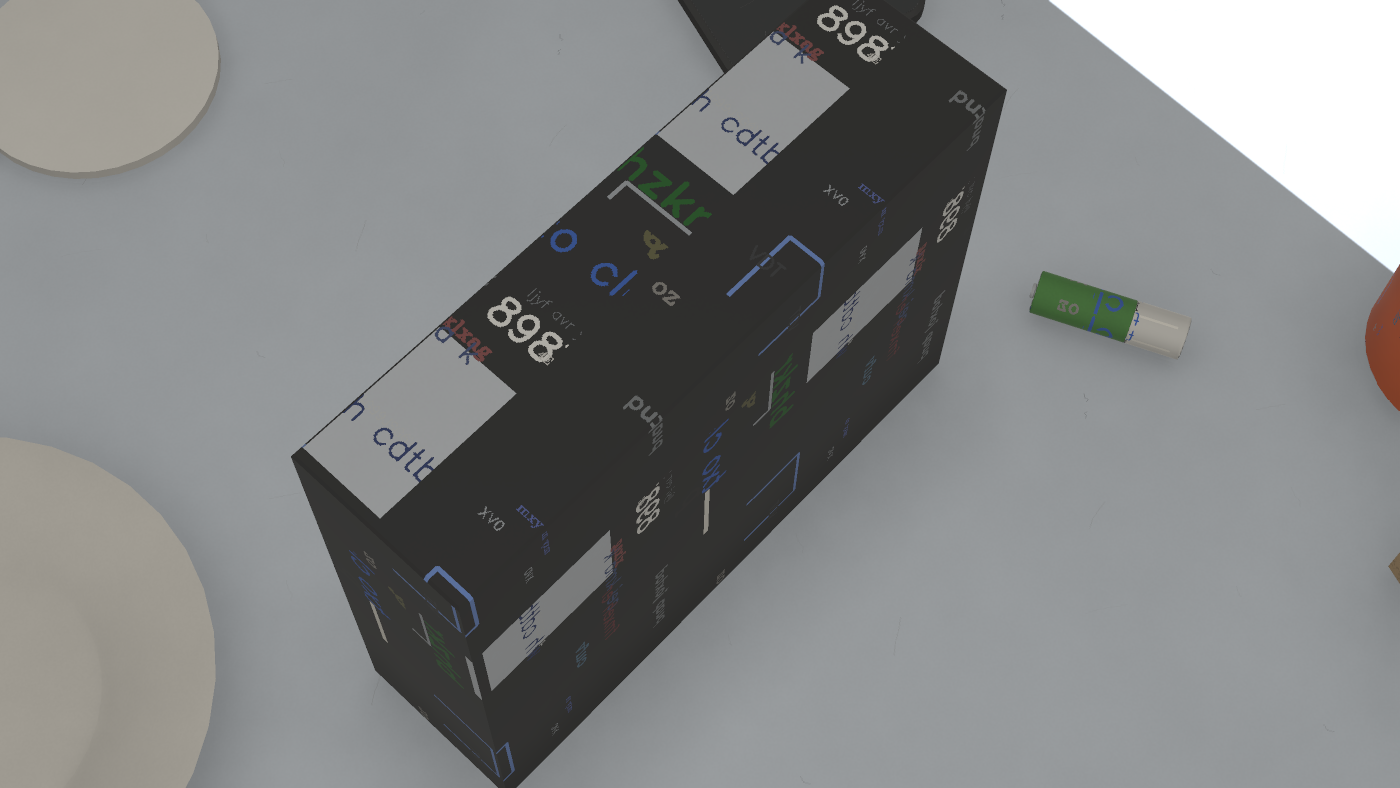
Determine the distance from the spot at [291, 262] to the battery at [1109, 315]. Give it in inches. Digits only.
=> 10.5
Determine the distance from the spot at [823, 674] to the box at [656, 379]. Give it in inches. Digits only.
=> 6.4
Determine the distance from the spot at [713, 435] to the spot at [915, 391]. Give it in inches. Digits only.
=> 5.9
